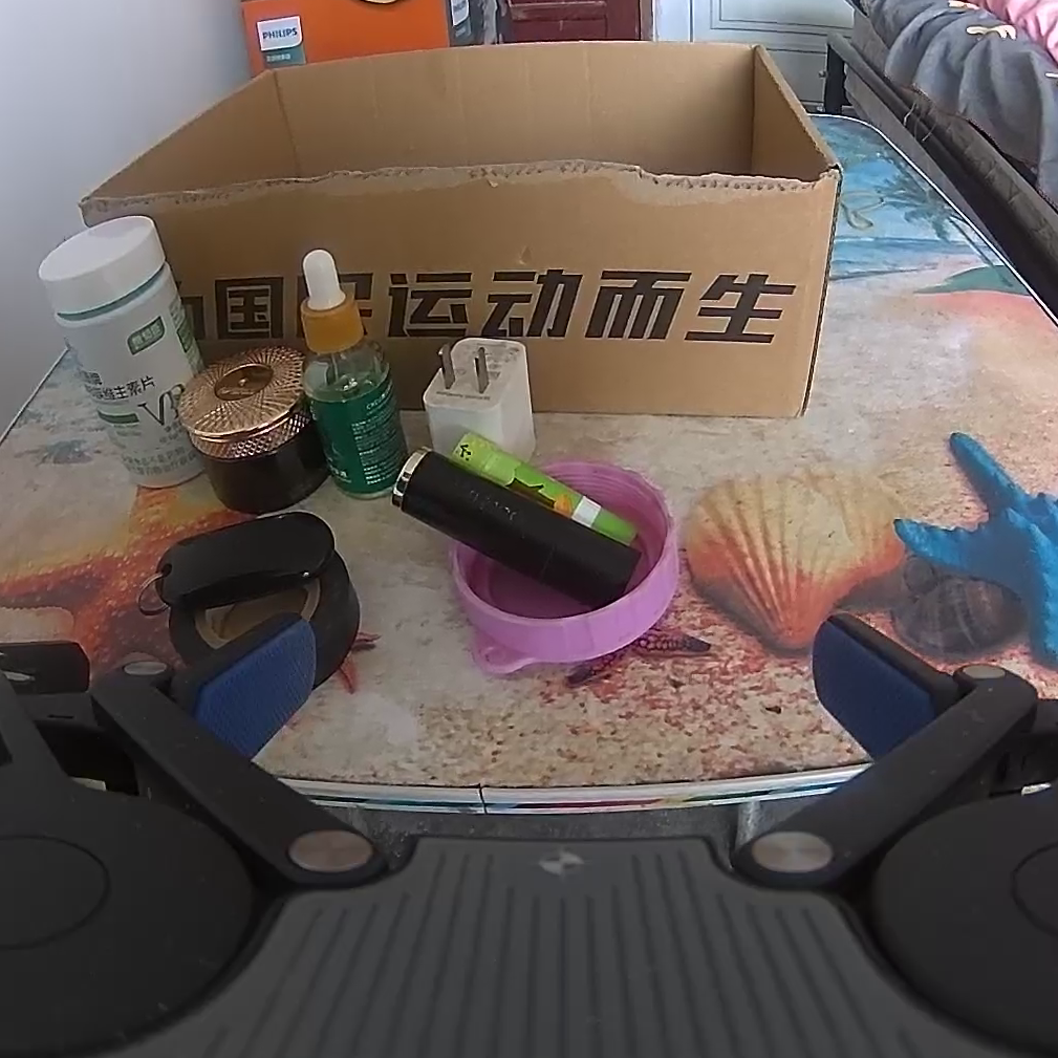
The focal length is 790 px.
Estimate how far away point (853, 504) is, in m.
0.281
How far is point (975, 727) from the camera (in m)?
0.071
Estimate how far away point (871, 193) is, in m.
0.502
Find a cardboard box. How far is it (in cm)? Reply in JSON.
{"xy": [629, 211], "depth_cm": 26.1}
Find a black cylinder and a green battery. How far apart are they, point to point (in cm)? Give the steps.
Black cylinder: pixel (547, 547), depth ≈ 23.4 cm
Green battery: pixel (472, 453), depth ≈ 25.3 cm
Difference in the image plane ≈ 3.7 cm
Depth difference = 25.3 - 23.4 = 1.9 cm
Straight-line distance = √(difference in the image plane² + depth difference²) = √(3.7² + 1.9²) = 4.2 cm
